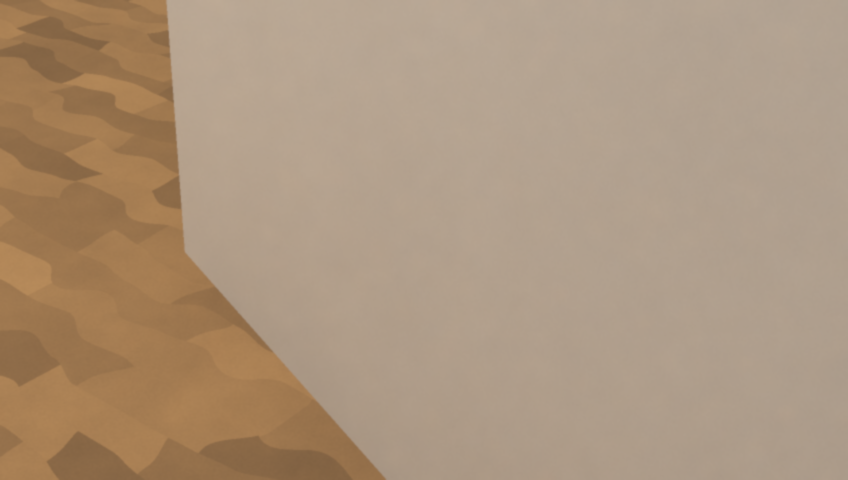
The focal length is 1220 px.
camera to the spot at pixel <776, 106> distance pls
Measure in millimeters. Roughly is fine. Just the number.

196

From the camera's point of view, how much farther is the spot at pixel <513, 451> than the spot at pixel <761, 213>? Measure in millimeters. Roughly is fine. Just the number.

89

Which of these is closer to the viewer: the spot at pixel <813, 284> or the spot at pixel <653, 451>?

spot at pixel <813, 284>

